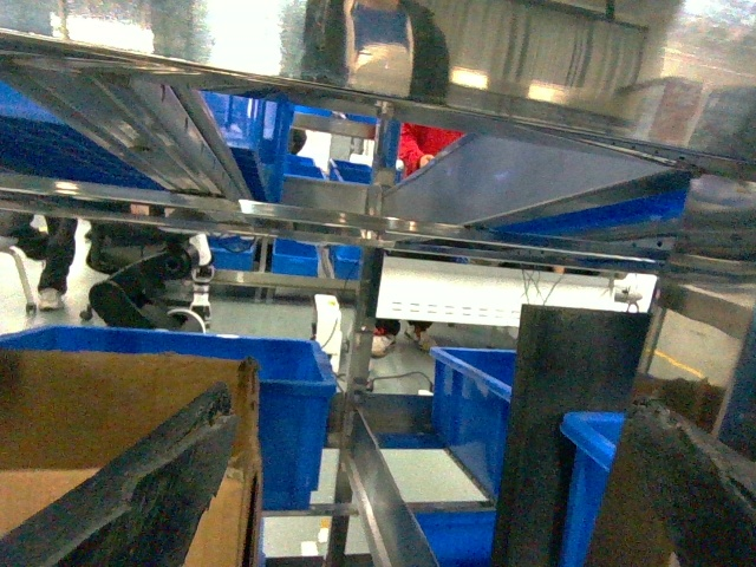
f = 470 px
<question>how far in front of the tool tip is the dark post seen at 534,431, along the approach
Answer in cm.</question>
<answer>26.1 centimetres</answer>
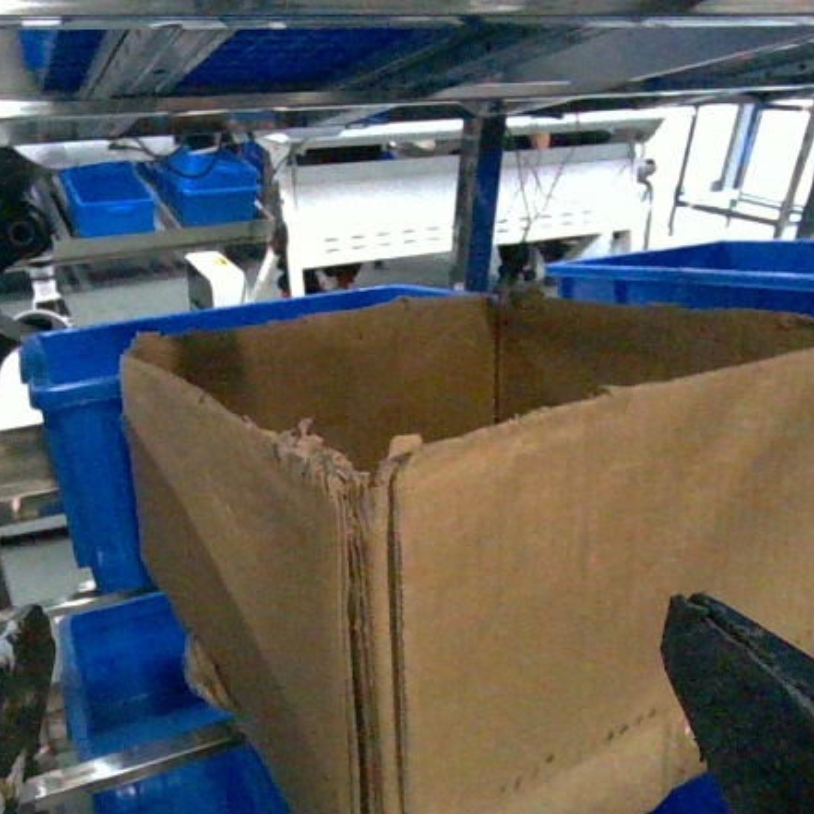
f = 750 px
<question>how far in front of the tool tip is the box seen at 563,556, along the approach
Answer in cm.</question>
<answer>13.3 centimetres</answer>
